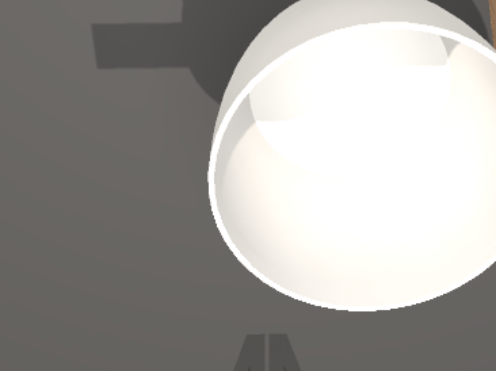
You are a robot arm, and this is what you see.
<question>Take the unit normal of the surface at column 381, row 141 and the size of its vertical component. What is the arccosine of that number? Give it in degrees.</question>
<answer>0</answer>
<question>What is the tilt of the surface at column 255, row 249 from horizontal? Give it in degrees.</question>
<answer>89</answer>
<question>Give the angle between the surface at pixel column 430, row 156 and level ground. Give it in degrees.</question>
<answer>73</answer>
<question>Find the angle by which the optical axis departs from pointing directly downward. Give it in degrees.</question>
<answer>32</answer>
